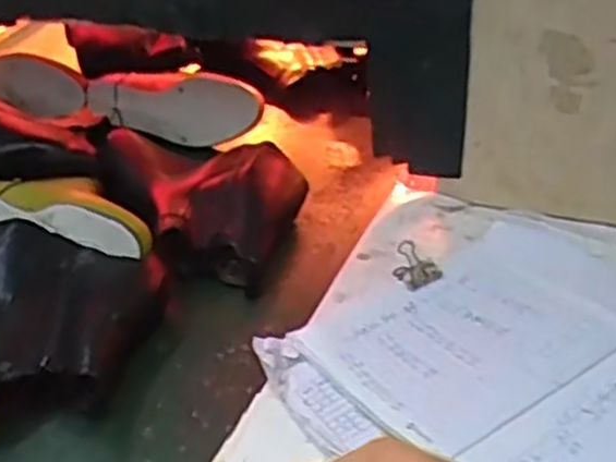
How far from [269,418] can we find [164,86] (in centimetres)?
54.1

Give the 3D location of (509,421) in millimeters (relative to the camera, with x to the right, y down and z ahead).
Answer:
(133, 126, 552)

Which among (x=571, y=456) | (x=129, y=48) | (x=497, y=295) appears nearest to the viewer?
(x=571, y=456)

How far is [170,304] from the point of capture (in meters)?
0.742

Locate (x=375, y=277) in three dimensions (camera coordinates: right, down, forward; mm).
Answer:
(57, 39, 705)

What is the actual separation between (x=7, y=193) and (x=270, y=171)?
0.274 meters

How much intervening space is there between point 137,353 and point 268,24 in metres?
0.335

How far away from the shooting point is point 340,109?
3.561ft

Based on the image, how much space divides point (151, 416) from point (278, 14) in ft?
1.263

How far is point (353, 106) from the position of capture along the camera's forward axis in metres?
1.058

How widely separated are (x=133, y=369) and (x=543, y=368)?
31.9 centimetres

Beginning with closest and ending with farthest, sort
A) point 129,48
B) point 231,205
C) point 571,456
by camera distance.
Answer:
1. point 571,456
2. point 231,205
3. point 129,48

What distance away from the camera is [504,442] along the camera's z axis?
53.6 centimetres

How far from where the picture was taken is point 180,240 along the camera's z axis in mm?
761

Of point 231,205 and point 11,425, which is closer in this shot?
point 11,425

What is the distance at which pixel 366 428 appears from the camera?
56.5cm

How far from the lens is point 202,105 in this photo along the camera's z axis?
975mm

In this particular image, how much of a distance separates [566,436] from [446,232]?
25.4 cm

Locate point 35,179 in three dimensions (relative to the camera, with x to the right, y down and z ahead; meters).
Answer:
(-0.288, -0.055, 0.865)

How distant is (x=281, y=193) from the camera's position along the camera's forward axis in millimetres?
824

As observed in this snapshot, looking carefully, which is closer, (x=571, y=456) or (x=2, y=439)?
(x=571, y=456)

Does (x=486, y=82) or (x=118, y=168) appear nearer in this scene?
(x=486, y=82)

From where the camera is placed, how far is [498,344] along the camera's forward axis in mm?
616
